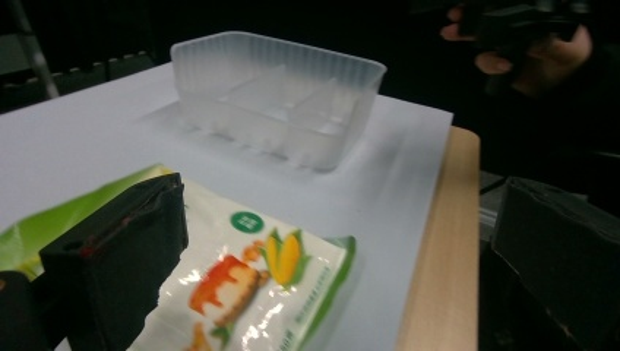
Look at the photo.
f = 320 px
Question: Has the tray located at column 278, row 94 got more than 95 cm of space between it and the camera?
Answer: no

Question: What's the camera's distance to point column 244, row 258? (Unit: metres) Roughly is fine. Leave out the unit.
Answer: 0.21

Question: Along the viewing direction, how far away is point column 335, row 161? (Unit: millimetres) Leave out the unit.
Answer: 343

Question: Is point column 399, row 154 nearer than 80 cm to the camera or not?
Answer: yes

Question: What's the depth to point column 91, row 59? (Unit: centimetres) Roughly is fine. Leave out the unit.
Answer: 204

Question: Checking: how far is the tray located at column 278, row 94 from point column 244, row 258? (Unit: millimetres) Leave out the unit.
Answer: 290

